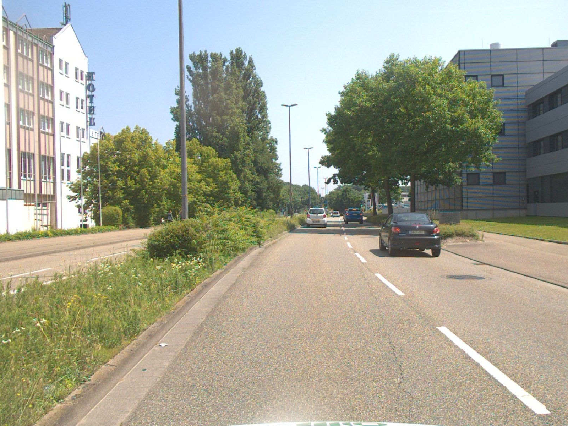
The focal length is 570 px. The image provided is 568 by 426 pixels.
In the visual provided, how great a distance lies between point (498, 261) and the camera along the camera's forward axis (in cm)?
1611

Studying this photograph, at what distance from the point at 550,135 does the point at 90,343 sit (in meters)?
47.8

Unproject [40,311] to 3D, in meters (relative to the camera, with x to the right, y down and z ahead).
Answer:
(-2.71, 1.05, 6.52)

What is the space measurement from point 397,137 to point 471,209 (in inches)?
838

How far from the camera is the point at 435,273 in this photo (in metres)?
13.7

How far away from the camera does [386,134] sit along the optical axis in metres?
38.0

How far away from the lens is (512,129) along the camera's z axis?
2101 inches

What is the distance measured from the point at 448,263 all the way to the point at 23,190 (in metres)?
42.7

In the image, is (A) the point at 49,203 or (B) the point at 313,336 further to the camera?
(A) the point at 49,203

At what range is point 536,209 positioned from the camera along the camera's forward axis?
167 ft

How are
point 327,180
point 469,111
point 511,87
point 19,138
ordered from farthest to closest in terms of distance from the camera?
point 327,180, point 511,87, point 19,138, point 469,111

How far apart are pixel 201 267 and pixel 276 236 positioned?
19115 mm

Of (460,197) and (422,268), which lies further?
(460,197)

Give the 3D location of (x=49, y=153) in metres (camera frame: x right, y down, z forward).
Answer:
(-21.67, -5.25, 54.05)

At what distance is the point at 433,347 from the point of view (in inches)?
255

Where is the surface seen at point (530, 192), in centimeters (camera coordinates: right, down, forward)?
(2316, -187, 5278)

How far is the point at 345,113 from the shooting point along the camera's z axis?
36.9 meters

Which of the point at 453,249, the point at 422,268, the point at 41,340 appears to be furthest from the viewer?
the point at 453,249

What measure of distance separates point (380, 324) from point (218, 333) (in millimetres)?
2190

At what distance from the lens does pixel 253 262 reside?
1666 centimetres

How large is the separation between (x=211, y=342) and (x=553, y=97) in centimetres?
4765

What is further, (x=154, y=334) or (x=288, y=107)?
(x=288, y=107)

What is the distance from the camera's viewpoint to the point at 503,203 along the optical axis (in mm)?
53498
